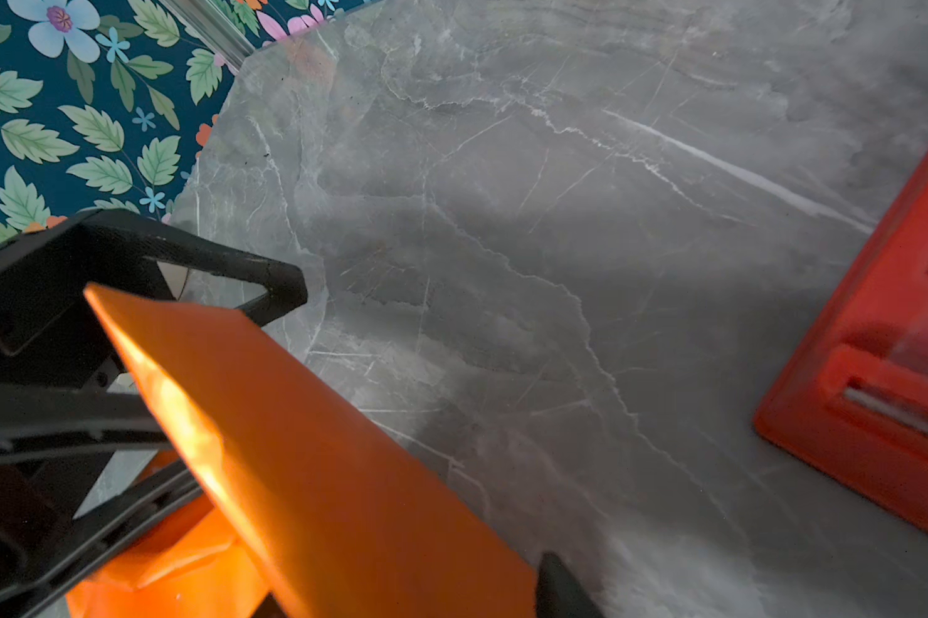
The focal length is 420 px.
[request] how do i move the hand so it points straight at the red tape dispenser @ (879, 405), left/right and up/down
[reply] right: 0.114 meters, up: 0.027 meters
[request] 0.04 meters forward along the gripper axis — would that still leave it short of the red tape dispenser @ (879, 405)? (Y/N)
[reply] N
